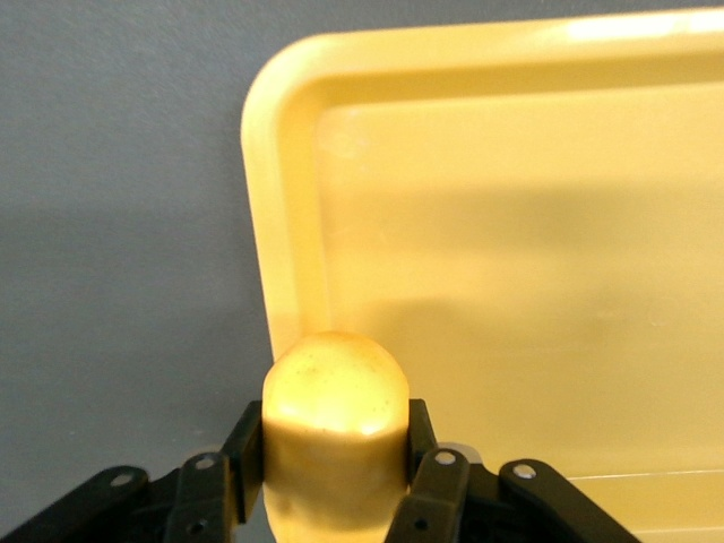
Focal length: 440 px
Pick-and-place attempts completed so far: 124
(1) Taking depth into account, what's the distance between the potato at (336, 413) and the surface at (312, 291), in m? A rough figure will do.
Solution: 0.08 meters
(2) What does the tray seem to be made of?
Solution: Plastic
(3) Is the distance from the camera to the surface at (207, 19) greater than the distance to the surface at (217, 358)? Return a boolean.
Solution: False
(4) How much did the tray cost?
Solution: Can't tell from the photo
(5) From the surface at (466, 70), how far is the surface at (207, 19), in m? A rough figure will do.
Solution: 0.11 meters
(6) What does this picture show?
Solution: A black gripper holds a rounded yellow object, possibly a potato, beside a yellow tray on a grey surface.
(7) Which one's further back, the potato at (336, 413) or the surface at (466, 70)?
Solution: The surface at (466, 70)
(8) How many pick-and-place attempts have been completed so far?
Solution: So far, 124 attempts have been completed.
